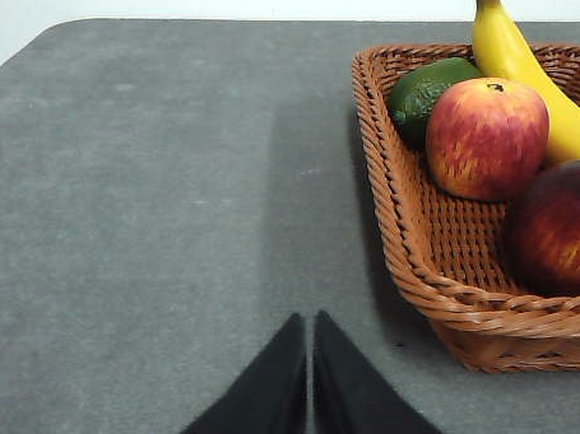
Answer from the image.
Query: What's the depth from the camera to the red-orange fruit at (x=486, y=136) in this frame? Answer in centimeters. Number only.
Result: 31.5
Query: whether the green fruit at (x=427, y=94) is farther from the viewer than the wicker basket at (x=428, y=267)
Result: Yes.
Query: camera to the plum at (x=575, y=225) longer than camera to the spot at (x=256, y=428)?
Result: Yes.
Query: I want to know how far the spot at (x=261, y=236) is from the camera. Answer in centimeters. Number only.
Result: 34.1
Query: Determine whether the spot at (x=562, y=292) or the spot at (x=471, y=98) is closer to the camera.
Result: spot at (x=562, y=292)
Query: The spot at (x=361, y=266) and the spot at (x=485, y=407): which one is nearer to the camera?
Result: spot at (x=485, y=407)
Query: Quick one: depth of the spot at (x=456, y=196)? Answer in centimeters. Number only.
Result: 35.6
